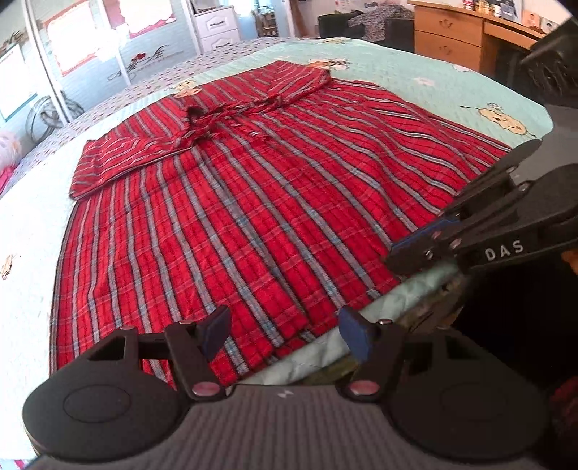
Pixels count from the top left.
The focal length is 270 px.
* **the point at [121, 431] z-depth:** 4.0 cm.
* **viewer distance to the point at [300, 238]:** 20.2 cm.
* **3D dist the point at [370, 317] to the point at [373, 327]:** 6.9 cm.
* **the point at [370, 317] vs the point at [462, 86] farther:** The point at [462, 86].
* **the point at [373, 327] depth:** 9.7 cm.
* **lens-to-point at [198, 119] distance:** 39.0 cm.
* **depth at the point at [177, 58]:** 166.5 cm.
